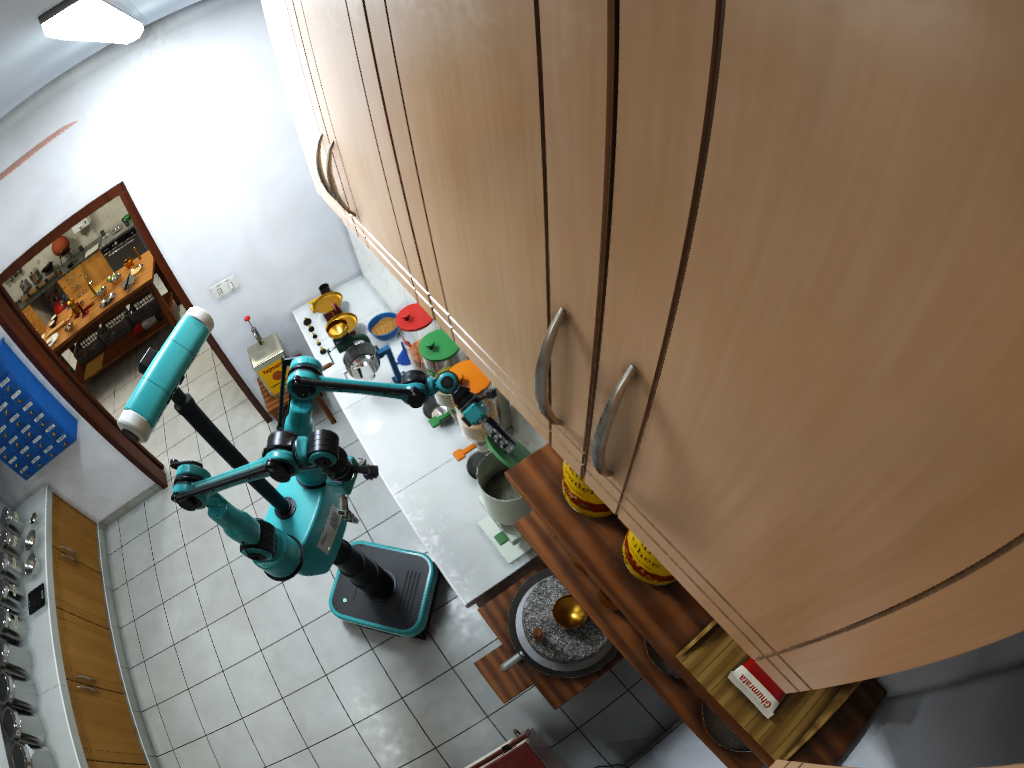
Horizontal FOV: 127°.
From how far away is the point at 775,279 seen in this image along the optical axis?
21.7cm

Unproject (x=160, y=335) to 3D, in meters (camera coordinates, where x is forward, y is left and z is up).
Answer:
(4.185, 4.004, 0.552)

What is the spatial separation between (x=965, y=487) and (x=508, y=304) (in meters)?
0.469

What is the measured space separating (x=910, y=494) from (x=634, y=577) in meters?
0.749

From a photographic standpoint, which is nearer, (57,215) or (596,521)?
(596,521)

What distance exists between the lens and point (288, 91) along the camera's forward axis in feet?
3.182

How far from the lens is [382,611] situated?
7.074ft

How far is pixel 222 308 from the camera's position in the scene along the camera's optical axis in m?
2.520

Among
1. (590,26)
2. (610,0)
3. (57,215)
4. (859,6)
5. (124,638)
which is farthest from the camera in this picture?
(124,638)

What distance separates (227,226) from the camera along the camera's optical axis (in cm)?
223.3

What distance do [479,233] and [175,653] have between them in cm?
336.5

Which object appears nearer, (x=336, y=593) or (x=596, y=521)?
(x=596, y=521)

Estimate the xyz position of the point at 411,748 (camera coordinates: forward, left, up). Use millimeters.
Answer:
(1862, 529, -1918)

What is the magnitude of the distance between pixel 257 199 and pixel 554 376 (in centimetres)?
254.2

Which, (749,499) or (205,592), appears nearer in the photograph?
(749,499)

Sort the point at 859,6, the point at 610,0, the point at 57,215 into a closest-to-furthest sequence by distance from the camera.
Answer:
the point at 859,6
the point at 610,0
the point at 57,215

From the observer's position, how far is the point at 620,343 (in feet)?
1.242

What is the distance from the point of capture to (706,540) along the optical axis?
0.411 metres

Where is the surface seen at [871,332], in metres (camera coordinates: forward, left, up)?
(0.178, -0.176, 0.025)

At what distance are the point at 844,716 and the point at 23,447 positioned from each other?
400.6 cm

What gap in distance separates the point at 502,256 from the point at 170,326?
5462 millimetres

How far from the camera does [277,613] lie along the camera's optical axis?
7.723 feet

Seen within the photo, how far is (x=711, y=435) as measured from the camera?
0.332 m
